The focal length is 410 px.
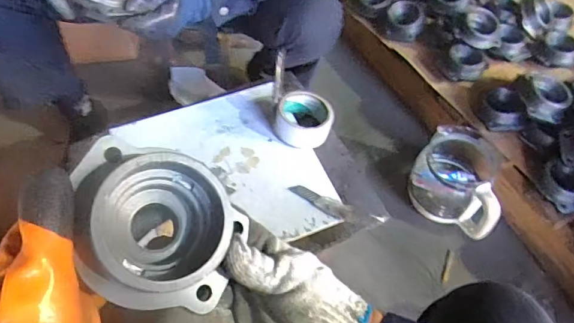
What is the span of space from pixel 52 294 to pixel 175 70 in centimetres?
85.9

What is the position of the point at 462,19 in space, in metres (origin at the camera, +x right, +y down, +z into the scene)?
(0.446, -0.360, 1.040)

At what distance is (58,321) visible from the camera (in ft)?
0.698

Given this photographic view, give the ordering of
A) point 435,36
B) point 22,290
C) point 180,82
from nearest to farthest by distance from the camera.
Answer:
point 22,290, point 180,82, point 435,36

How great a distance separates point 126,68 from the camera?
1.311 meters

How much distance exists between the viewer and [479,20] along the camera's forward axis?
1.044 m

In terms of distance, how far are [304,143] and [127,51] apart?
33.62 inches

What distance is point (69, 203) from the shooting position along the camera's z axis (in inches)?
9.32

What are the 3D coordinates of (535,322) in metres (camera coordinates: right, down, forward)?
(0.215, 0.139, 0.355)

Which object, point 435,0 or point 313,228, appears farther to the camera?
point 435,0

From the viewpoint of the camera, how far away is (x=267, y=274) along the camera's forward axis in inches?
10.96

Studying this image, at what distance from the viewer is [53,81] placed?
0.836 metres

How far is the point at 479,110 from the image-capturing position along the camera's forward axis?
40.28 inches

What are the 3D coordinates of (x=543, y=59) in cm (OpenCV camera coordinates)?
(70.6, -28.0, 112.8)

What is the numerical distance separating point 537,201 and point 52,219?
0.971m

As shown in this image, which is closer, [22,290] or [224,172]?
[22,290]

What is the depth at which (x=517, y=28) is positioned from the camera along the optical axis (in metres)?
1.157

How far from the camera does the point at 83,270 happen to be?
244 millimetres

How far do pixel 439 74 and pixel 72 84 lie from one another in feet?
2.982

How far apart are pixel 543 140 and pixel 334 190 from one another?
0.569m

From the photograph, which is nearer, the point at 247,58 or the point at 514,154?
the point at 514,154

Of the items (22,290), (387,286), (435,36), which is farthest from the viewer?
(435,36)

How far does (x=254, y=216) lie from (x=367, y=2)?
0.833m
